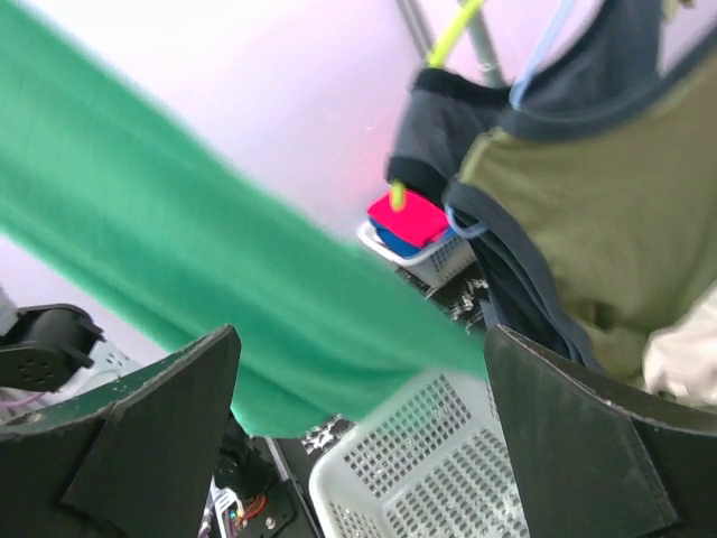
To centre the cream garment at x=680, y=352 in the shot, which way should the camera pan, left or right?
right

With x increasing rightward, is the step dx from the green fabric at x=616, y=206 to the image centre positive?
no

